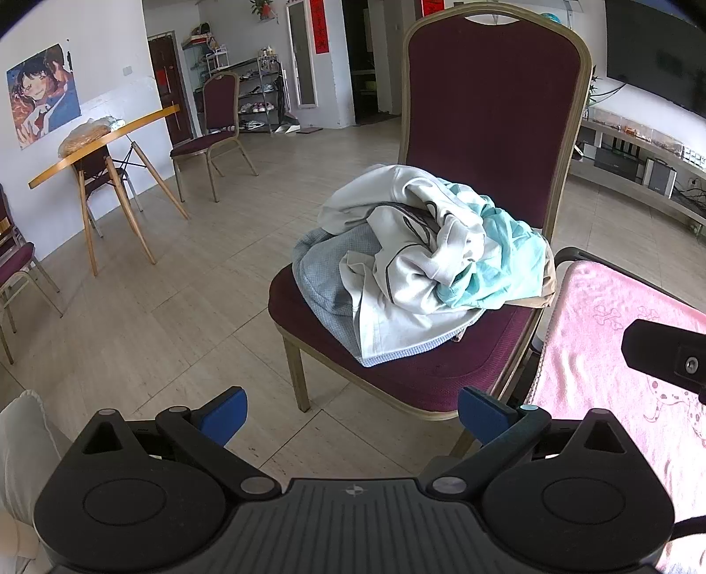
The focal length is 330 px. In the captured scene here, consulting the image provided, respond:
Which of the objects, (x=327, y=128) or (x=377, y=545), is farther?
(x=327, y=128)

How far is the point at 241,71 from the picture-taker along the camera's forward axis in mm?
3241

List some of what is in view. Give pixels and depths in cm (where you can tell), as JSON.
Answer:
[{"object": "white cushion", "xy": [23, 442]}, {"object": "wooden table", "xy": [101, 143], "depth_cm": 94.6}, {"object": "maroon chair", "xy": [414, 379], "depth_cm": 36.6}]

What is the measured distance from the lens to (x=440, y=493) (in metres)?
0.057

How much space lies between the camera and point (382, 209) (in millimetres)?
369

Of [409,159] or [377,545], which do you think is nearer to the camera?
[377,545]

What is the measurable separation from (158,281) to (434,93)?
4.595ft

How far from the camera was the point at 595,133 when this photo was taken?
1.541 meters

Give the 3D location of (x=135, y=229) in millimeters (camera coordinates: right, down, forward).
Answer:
(-1162, -441, 1421)

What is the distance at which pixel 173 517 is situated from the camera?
1.78 inches

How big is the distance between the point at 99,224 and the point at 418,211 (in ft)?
10.346

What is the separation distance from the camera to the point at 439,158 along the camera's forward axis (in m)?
0.599

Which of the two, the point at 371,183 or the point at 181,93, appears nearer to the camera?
the point at 371,183

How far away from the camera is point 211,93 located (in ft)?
5.905

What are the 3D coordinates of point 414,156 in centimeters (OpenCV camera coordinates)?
(12.5, -33.1, 63.3)

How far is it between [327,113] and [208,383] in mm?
3215

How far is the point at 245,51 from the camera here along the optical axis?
3.035m

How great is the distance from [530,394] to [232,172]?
9.104 ft
